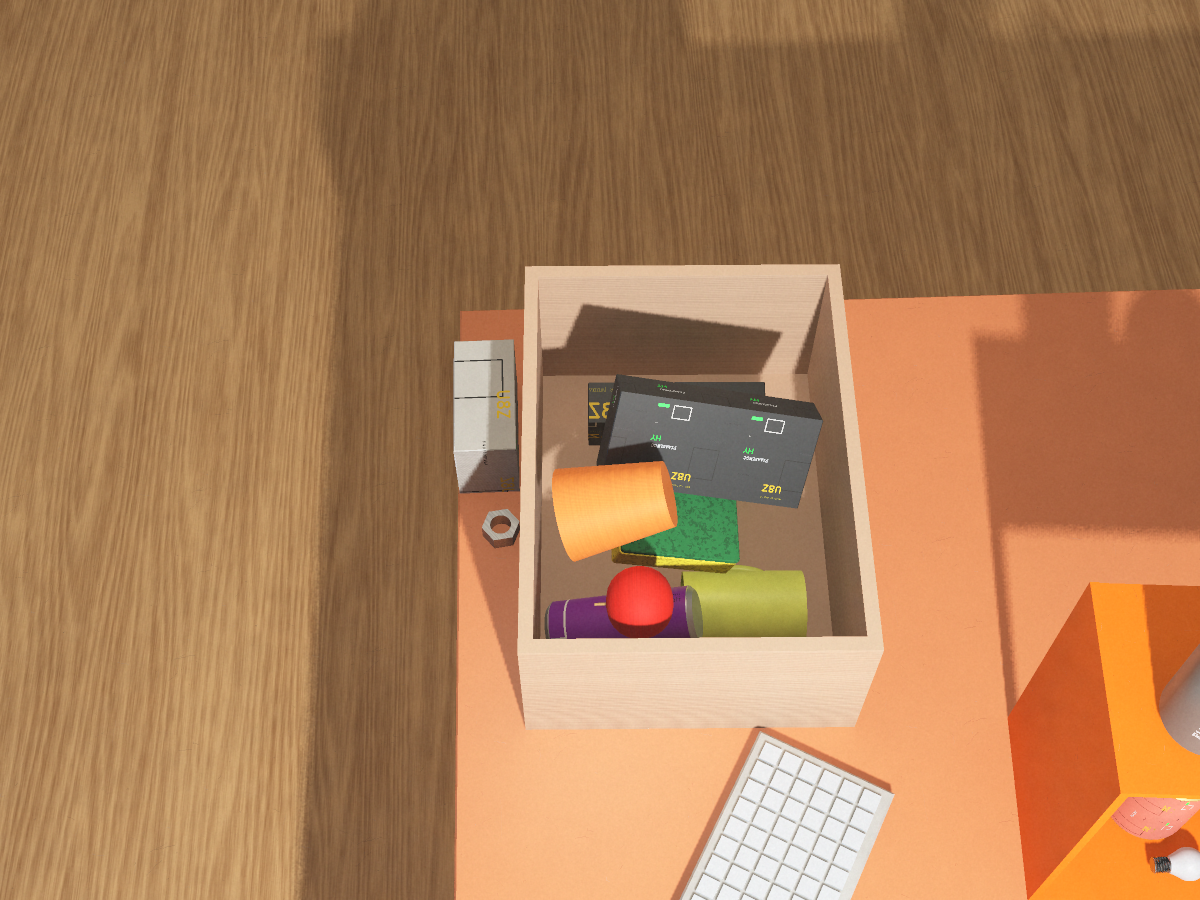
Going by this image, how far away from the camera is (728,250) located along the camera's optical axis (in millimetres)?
2575

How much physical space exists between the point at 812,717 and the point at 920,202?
1.45 m

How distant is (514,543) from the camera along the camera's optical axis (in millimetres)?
1507

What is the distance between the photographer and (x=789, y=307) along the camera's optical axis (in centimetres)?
151.0

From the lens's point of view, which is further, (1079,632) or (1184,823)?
(1184,823)

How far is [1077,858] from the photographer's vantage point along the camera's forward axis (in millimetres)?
1339

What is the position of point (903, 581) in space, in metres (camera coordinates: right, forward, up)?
(0.292, 1.487, -0.127)

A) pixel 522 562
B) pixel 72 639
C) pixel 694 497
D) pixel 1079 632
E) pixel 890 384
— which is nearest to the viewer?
pixel 1079 632

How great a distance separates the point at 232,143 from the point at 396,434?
2.241 ft

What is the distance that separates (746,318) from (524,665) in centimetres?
44.4

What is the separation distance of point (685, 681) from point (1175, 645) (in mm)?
396

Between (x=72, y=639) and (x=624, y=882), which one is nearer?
(x=624, y=882)

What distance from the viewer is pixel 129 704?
2.15m

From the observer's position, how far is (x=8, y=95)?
9.041 ft

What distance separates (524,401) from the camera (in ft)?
4.56

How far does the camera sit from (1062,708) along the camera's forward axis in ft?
4.07

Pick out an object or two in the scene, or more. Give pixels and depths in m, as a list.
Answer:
- cup (611,505): 1.302 m

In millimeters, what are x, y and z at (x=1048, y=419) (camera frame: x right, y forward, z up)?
(460, 1584, 31)
